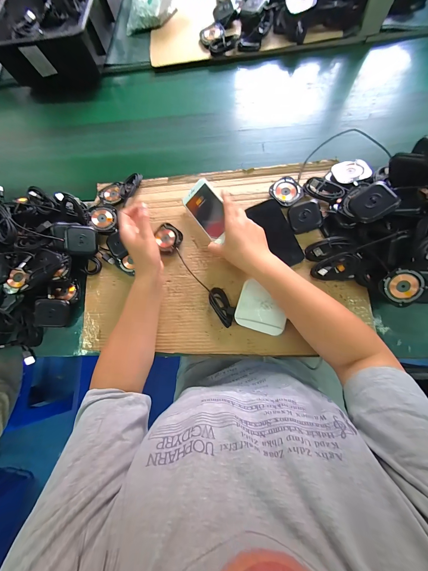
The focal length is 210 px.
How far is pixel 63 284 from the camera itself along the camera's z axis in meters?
0.43

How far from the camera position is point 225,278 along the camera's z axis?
0.43 meters

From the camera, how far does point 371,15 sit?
0.50 metres

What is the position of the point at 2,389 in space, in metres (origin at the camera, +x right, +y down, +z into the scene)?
(-0.595, 0.293, 0.598)

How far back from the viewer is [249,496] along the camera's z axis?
0.673ft

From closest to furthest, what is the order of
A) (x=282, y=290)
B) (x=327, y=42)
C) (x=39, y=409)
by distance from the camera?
(x=282, y=290), (x=327, y=42), (x=39, y=409)

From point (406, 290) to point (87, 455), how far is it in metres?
0.51

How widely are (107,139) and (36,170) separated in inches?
8.13

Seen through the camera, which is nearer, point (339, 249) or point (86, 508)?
point (86, 508)

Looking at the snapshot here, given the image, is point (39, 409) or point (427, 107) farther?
point (39, 409)

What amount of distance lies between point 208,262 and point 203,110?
503mm

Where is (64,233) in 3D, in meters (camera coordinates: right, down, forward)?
(-0.294, -0.101, 0.417)

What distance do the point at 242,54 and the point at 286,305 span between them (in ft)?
2.16

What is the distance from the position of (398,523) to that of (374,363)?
0.575 feet

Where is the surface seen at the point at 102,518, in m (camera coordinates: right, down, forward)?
(-0.097, 0.203, 0.185)

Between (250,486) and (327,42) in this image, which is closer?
(250,486)

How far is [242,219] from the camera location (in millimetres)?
374

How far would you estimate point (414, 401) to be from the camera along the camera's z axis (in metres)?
0.24

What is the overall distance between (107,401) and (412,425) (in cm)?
37.6

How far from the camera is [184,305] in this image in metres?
0.42

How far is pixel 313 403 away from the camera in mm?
297

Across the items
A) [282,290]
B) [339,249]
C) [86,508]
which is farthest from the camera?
[339,249]

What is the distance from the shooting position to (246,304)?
0.39 meters
